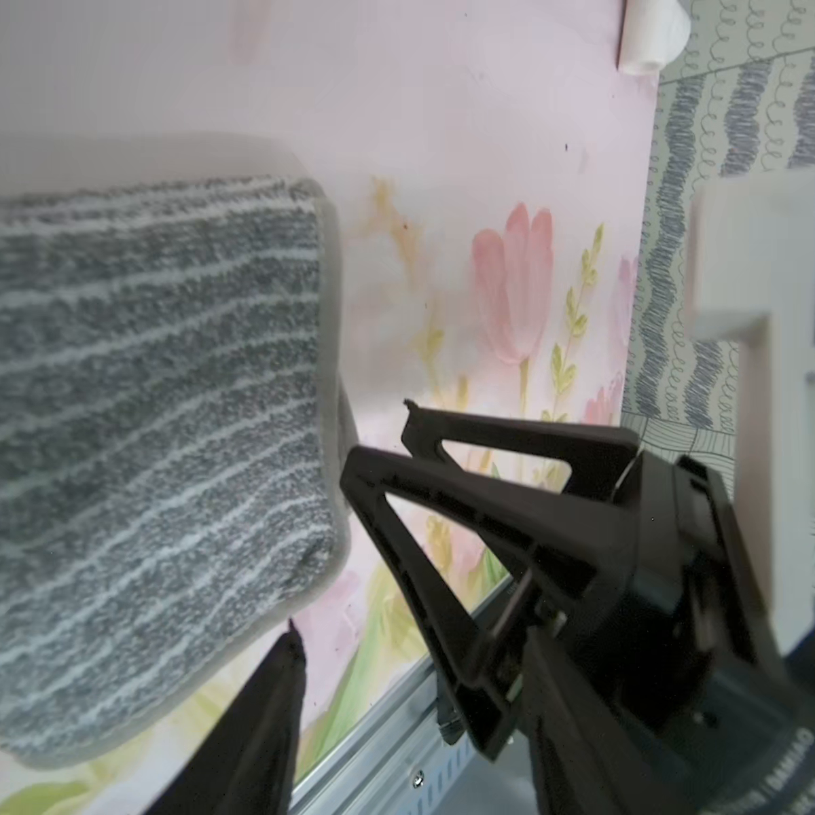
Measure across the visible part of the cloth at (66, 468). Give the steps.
True size ≈ 14.1 cm
Opposite edges: (47, 197), (88, 758)
Size in pixels = √((88 − 47)² + (758 − 197)²) = 562 px
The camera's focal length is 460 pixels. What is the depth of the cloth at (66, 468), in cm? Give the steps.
Distance = focal length × true size / size in pixels = 460 × 14.1 / 562 = 11.5 cm
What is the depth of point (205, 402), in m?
0.139
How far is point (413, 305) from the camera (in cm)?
22.7
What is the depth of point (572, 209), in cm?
33.7
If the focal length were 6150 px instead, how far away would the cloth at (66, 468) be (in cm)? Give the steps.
Distance = focal length × true size / size in pixels = 6150 × 14.1 / 562 = 154.3 cm
